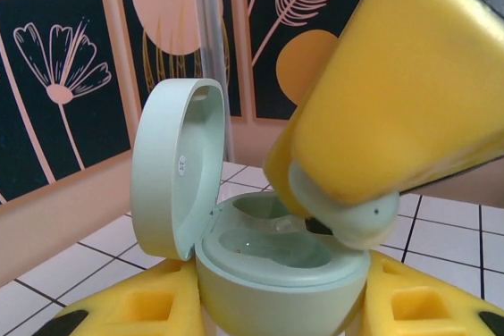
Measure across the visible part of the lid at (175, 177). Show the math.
Real span ≈ 3.6 cm
Opposite edges: (168, 258), (185, 79)
Span in the image = √((185 - 168)² + (258 - 79)²) = 180 px
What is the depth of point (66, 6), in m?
0.554
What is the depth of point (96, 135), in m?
0.626
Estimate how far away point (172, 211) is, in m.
0.062
